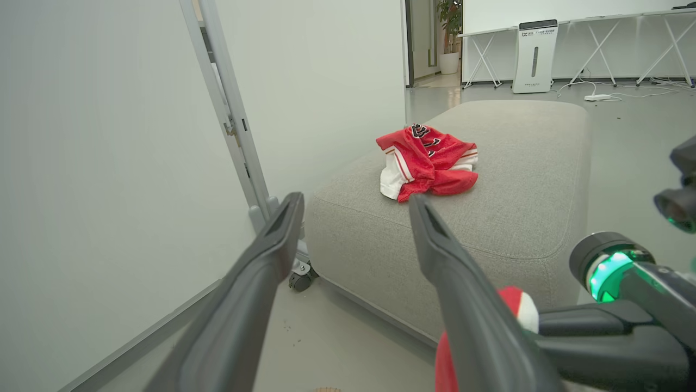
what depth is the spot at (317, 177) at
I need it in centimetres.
101.6 cm
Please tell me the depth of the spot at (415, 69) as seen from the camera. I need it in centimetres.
406.6 cm
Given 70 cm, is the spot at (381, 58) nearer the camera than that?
No
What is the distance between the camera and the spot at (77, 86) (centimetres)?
47.7 cm
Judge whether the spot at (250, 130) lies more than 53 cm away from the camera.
Yes
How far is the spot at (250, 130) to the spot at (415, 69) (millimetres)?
3912 mm
